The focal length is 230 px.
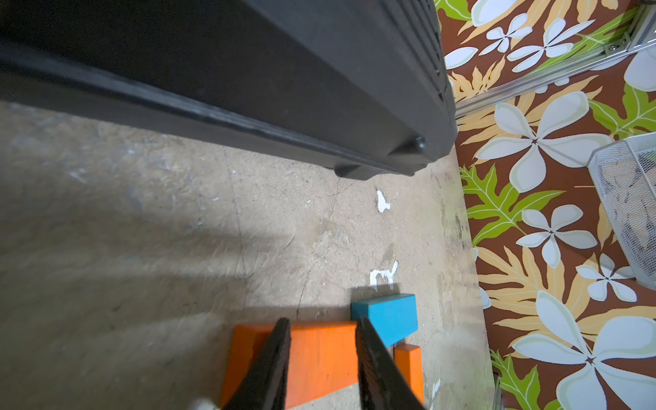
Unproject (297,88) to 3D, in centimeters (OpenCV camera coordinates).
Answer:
(-0.8, -2.9, 6.3)

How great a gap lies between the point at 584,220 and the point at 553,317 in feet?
0.812

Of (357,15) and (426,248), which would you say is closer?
(357,15)

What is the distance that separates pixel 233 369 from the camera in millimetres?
91

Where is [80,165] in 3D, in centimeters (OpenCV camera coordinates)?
(-7.5, -1.0, 7.0)

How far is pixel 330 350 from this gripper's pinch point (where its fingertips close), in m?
0.032

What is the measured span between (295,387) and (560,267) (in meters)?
0.811

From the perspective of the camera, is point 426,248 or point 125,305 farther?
point 426,248

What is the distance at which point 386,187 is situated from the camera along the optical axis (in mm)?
247

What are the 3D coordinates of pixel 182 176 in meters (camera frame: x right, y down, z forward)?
(-0.057, -0.009, 0.092)

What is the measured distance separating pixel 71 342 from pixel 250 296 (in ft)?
0.183

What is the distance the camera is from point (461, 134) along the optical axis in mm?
756

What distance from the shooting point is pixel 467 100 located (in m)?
0.728

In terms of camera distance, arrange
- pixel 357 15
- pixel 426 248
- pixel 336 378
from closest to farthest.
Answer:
pixel 357 15 < pixel 336 378 < pixel 426 248

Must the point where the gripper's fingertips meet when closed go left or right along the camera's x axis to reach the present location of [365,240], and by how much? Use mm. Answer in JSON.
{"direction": "right", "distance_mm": 33}

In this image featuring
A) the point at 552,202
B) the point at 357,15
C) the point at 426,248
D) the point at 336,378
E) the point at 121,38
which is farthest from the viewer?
the point at 552,202

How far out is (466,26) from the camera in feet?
1.586

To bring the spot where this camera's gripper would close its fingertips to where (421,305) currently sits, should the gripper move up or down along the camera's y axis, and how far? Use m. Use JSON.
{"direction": "down", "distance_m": 0.064}

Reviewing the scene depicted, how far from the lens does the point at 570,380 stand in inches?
22.79

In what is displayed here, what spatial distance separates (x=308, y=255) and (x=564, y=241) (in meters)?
0.790

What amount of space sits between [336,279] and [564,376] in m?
0.823

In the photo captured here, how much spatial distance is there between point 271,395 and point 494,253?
0.800 metres

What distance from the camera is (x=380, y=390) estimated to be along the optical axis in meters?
0.061

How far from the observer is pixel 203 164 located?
99mm

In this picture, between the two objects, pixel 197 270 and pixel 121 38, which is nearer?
pixel 121 38

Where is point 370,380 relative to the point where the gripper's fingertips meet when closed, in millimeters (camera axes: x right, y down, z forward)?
(14, 2, -23)

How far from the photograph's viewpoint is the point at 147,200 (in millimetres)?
82
